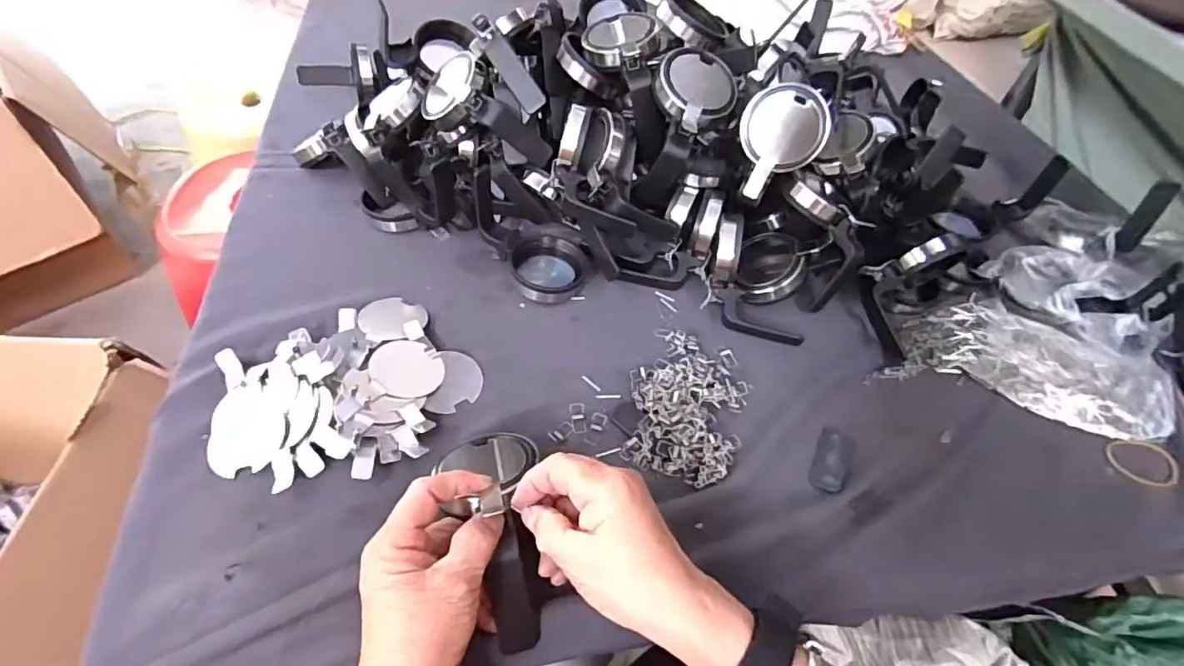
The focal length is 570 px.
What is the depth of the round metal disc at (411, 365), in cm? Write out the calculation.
Edges: (367, 368), (445, 368)
Real size: about 6.2 cm
Apparent size = 445 - 367 = 78 px
Distance from the camera = focal length * real size / apparent size = 570 * 6.2 / 78 = 45.3 cm
